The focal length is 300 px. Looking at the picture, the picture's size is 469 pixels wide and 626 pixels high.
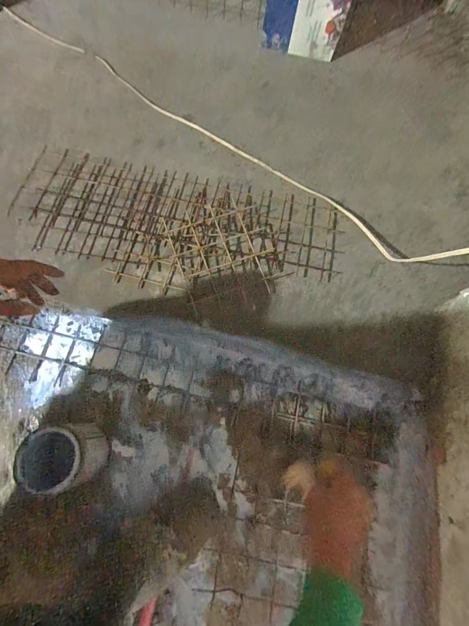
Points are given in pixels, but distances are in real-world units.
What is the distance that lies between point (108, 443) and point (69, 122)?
35.74 inches

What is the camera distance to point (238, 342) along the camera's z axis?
0.633m

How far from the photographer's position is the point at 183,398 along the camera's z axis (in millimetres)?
615

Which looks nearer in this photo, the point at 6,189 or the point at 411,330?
the point at 411,330

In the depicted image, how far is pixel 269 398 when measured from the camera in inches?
24.29

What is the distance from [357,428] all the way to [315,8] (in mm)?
1087

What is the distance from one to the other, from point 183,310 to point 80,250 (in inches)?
10.97

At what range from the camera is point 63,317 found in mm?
647

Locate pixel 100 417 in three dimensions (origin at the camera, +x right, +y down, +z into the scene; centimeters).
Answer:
(-27.4, 21.4, 59.6)

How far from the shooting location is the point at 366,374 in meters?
0.616

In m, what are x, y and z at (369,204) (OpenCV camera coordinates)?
(0.339, -0.272, 0.761)

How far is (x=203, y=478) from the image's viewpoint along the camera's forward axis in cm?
56.3

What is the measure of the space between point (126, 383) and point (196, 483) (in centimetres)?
24.2

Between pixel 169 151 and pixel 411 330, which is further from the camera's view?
pixel 169 151

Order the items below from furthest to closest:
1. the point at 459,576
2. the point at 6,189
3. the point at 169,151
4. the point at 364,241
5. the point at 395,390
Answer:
the point at 6,189 > the point at 169,151 > the point at 364,241 > the point at 395,390 > the point at 459,576

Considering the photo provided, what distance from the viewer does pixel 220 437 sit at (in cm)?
59.6

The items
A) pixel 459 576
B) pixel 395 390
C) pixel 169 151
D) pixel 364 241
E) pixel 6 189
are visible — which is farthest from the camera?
pixel 6 189

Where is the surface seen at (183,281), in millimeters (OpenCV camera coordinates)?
(-111, -67, 647)

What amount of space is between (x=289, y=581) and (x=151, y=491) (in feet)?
0.936

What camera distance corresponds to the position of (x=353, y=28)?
887 millimetres

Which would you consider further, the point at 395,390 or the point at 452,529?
the point at 395,390

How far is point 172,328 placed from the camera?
63.3 cm

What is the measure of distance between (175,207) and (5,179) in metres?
0.618
